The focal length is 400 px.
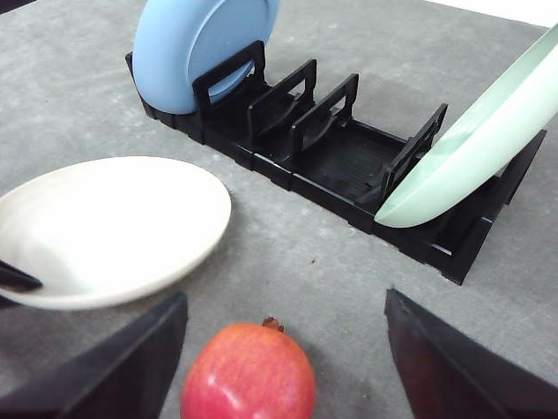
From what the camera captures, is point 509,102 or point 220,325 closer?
point 509,102

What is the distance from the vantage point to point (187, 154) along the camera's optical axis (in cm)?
44.0

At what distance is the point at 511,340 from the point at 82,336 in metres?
0.319

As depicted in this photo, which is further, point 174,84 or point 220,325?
point 174,84

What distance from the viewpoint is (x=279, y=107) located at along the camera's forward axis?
433 millimetres

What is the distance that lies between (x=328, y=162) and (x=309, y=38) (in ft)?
0.911

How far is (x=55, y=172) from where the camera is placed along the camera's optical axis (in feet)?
1.244

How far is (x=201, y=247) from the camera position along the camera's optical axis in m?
0.320

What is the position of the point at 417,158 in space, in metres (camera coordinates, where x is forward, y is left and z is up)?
(0.391, -0.136, 0.050)

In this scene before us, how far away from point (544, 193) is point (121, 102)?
48.7 centimetres

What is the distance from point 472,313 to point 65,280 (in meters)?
0.311

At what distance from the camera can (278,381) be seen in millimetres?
214

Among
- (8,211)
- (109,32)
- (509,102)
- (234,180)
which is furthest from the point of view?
(109,32)

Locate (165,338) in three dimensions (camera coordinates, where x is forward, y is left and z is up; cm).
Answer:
(10.4, 2.9, -3.3)

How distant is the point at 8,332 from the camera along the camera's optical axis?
1.039 feet

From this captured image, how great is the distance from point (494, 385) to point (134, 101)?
52.3 cm

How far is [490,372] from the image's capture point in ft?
0.256

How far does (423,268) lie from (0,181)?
0.437 metres

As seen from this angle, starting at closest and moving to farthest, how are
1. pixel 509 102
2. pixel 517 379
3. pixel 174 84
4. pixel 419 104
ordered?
pixel 517 379
pixel 509 102
pixel 174 84
pixel 419 104

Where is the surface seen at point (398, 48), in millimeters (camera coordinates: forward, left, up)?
(559, -167, 227)

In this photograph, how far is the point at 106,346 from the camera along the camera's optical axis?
0.091 meters

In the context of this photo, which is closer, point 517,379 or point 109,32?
point 517,379

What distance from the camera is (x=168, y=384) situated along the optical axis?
111mm
